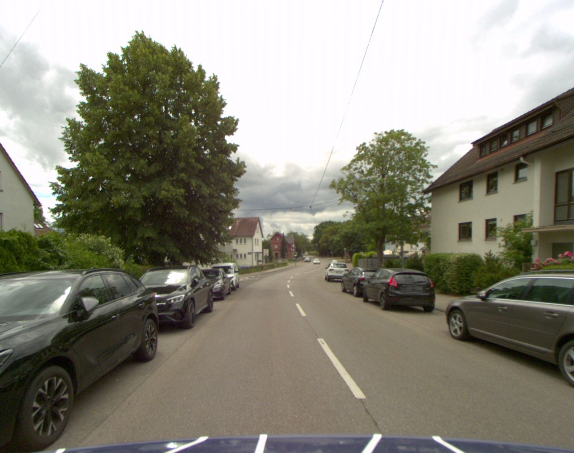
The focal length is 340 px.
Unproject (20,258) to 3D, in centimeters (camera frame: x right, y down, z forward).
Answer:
(-707, 85, 838)

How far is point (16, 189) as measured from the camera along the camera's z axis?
22.5m

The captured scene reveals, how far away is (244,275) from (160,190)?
24502 mm

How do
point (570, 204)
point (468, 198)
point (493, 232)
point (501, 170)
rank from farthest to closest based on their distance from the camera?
point (468, 198), point (493, 232), point (501, 170), point (570, 204)

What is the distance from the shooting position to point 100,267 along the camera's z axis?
11.6 meters

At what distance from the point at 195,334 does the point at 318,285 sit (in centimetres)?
1799

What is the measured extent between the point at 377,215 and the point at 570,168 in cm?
1374

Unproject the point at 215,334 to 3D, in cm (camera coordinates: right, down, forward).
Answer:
(-178, 263, 782)

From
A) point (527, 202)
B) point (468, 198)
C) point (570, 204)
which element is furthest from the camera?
point (468, 198)

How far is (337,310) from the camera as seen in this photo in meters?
12.0

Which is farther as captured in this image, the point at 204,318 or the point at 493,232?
the point at 493,232

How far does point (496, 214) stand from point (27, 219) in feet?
102

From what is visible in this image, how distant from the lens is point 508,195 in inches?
786

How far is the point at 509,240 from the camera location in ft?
55.6

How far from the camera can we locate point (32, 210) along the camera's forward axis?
2398 cm

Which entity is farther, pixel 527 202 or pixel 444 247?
pixel 444 247

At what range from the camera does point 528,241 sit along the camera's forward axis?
16.6 metres

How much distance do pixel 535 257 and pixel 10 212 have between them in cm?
3077

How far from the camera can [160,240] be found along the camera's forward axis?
19.2 metres

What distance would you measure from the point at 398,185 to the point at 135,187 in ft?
68.3

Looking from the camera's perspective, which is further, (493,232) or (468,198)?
(468,198)

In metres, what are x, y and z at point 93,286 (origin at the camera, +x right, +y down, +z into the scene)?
(-2.60, 0.80, 4.27)

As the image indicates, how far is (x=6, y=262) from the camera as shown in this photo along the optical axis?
791 cm
